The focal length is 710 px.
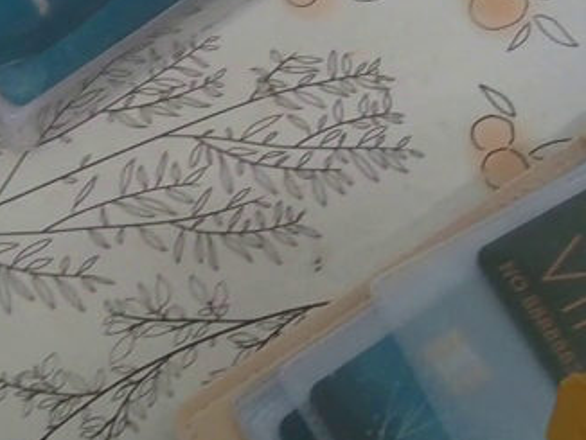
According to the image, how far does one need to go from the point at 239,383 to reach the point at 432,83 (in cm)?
7.6

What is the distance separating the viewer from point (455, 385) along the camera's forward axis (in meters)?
0.141

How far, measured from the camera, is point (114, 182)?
0.152 m

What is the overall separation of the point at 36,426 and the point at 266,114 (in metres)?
0.082

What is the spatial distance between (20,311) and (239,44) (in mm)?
76

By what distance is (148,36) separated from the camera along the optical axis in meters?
0.155

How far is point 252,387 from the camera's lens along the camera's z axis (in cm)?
14.8

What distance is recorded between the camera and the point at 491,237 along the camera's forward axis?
14.5 centimetres

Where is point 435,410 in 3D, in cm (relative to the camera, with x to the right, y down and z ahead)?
(2.6, 3.5, 14.1)

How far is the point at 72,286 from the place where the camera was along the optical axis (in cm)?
14.9

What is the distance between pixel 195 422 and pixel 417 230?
61 mm

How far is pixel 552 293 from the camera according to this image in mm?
141

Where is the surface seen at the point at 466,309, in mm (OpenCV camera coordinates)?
(33, 17, 143)

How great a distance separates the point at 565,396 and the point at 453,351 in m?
0.044

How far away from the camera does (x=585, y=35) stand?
0.526 feet

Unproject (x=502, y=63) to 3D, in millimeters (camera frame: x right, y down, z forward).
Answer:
(45, -34, 159)

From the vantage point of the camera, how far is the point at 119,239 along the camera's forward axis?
15.0 centimetres

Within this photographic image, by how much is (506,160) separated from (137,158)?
3.10 inches
